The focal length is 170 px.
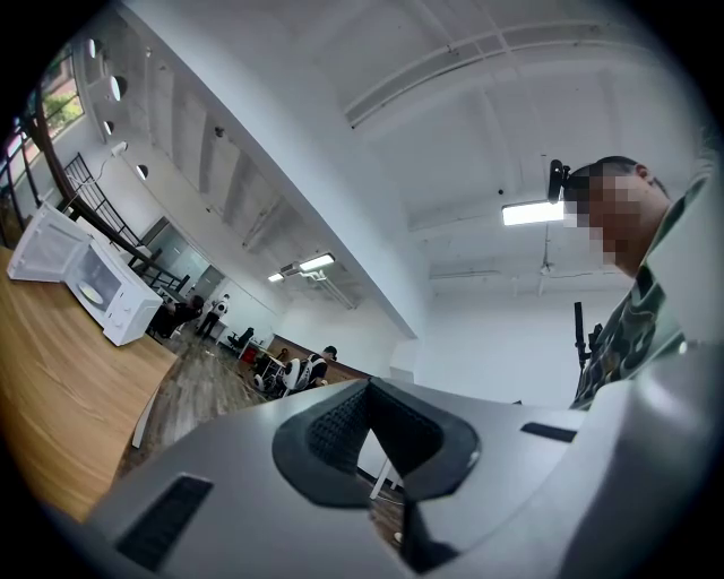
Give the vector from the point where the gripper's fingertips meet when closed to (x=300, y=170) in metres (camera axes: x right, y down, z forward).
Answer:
(-0.521, -1.044, 1.045)

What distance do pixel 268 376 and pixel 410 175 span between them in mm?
5276

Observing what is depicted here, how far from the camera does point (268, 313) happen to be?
5.942 meters

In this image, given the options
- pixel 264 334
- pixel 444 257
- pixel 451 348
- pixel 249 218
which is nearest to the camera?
pixel 451 348

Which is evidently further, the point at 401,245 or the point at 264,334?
the point at 264,334

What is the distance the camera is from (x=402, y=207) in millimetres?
2287

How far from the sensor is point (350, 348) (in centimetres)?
367.6

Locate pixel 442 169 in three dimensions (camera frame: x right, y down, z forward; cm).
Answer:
(91.8, -146.8, 165.7)

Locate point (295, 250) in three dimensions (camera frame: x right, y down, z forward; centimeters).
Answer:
(-188.1, -118.9, 445.1)

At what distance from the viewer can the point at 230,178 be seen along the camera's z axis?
316.8 cm

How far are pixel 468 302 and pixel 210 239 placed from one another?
7.643 metres

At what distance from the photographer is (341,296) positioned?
414.8 centimetres

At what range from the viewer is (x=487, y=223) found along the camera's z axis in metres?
1.766

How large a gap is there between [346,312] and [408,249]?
8.591 ft

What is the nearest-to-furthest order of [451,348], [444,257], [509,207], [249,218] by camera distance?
[509,207], [451,348], [444,257], [249,218]

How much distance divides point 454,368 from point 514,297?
55.36 inches

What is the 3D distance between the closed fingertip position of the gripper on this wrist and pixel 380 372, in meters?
3.176

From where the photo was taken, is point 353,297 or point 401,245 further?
point 353,297

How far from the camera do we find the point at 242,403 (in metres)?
2.186

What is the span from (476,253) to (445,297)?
2.997 feet

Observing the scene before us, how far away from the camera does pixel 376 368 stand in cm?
306.7

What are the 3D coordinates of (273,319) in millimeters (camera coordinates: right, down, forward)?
(-3458, 975, 6036)

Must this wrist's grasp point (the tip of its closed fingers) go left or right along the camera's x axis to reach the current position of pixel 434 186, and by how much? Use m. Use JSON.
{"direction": "right", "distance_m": 0.876}

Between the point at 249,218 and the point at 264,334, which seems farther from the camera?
the point at 264,334

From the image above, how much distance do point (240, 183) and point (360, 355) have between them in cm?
495.6

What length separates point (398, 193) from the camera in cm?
218.1

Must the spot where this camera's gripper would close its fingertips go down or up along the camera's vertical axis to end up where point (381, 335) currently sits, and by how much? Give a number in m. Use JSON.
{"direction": "down", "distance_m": 0.796}
